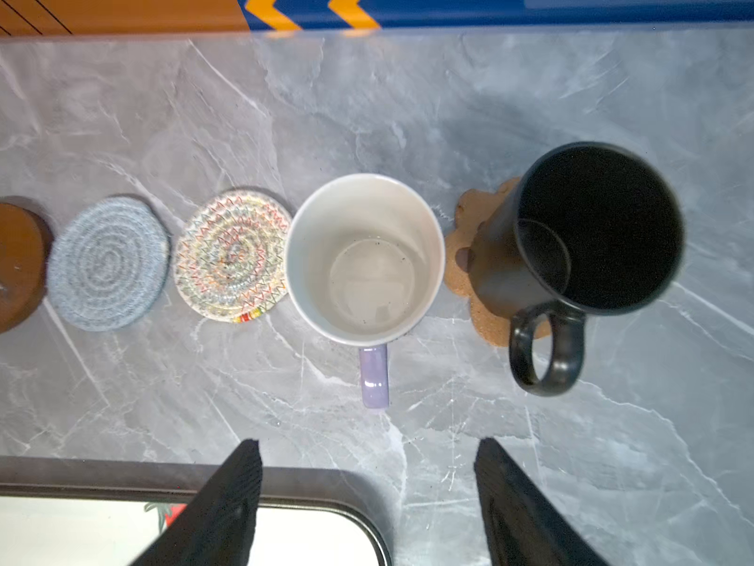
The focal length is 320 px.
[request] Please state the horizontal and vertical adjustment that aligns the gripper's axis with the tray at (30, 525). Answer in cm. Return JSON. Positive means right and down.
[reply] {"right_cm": -25.4, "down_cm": 17.6}
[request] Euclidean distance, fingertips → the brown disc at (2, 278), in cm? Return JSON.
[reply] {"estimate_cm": 35.9}
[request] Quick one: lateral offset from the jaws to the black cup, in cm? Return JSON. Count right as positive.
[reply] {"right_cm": 15.2}
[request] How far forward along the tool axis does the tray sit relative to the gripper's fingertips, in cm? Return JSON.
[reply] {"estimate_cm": 7.3}
